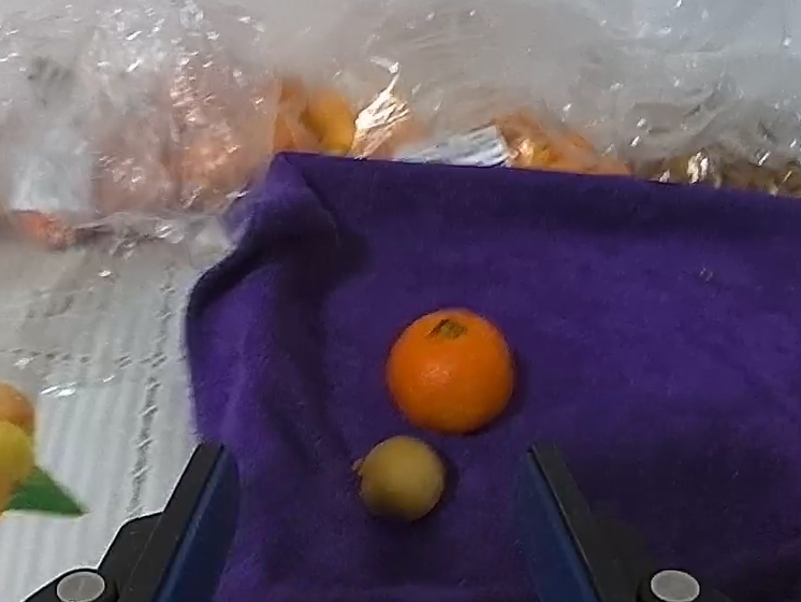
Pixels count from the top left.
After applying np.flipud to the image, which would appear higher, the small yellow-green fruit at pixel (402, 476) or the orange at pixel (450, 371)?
the small yellow-green fruit

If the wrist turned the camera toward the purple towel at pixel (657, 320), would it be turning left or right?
right

